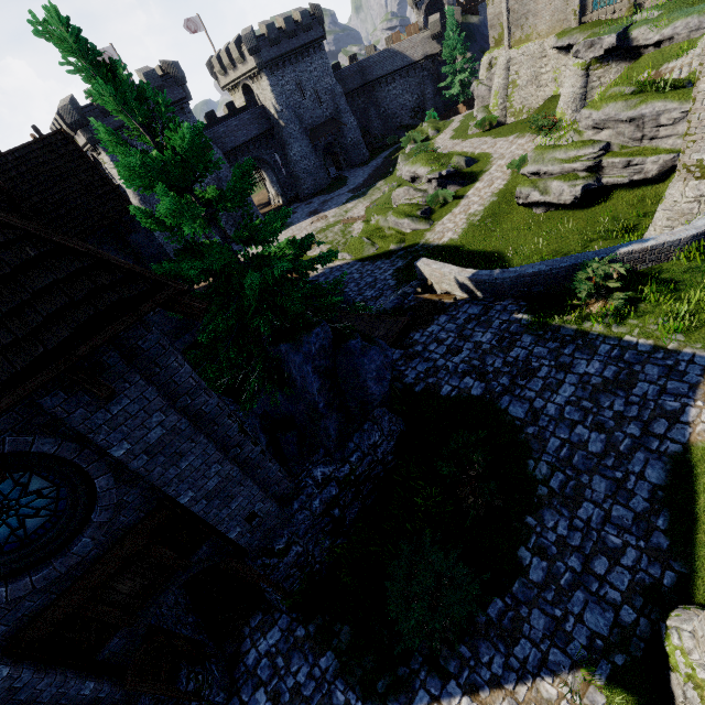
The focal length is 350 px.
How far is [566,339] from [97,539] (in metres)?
10.8

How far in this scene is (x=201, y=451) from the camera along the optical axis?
5.93 metres

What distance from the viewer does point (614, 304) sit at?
9219 mm

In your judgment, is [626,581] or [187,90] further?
[187,90]

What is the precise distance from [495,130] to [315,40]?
2903 cm

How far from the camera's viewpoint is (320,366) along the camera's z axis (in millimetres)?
8008

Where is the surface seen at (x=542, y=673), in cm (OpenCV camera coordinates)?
(348, 589, 646)

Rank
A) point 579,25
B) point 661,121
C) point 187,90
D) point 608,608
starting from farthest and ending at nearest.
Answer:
point 187,90 → point 579,25 → point 661,121 → point 608,608

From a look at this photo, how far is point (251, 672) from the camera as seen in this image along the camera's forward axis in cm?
766

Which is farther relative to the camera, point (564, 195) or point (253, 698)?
point (564, 195)

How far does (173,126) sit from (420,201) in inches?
761

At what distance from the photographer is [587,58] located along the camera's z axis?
20.6 metres

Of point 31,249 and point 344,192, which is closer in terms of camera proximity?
point 31,249

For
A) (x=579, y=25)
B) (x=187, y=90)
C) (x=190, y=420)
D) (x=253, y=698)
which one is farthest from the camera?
(x=187, y=90)

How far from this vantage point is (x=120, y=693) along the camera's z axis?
6.19 metres

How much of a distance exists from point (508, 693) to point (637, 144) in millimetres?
19929

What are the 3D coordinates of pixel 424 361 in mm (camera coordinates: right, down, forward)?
(2144, 278, 10477)

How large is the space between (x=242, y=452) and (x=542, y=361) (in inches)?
298

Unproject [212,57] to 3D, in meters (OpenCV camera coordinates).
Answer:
(-17.54, -36.81, 44.03)

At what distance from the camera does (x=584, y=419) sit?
313 inches

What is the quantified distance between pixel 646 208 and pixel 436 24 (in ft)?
145

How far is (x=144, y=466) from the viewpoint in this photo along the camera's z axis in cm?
538

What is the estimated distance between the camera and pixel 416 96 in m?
49.8
